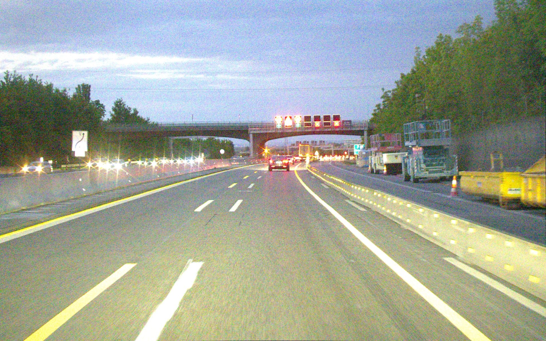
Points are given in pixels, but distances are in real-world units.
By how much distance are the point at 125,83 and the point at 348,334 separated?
70226mm

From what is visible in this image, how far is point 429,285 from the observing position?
11.1 meters

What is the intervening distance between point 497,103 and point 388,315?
4328 cm

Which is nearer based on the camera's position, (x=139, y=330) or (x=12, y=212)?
(x=139, y=330)

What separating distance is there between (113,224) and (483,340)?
1301 centimetres

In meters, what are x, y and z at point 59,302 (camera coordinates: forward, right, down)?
(9.80, -2.13, 1.35)

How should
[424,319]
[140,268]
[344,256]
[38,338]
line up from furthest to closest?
1. [344,256]
2. [140,268]
3. [424,319]
4. [38,338]

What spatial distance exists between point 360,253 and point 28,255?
4.92m

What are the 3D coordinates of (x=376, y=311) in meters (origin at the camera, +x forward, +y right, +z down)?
(9.43, 1.02, 1.39)

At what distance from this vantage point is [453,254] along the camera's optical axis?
1450 cm

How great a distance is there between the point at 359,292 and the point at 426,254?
13.6ft

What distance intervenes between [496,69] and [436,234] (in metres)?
46.2

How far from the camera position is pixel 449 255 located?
47.3 ft

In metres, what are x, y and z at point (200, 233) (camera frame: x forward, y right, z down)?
(17.88, -1.29, 1.22)

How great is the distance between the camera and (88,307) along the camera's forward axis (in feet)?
31.1

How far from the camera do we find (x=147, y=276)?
11861 mm

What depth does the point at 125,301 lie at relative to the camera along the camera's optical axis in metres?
9.93

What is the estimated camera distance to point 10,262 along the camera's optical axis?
13228 millimetres

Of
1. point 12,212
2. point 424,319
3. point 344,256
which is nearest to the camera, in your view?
point 424,319

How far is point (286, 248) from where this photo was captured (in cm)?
1534

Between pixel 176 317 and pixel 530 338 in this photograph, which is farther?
pixel 176 317

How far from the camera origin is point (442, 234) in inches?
623

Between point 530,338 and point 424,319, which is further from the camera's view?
point 424,319
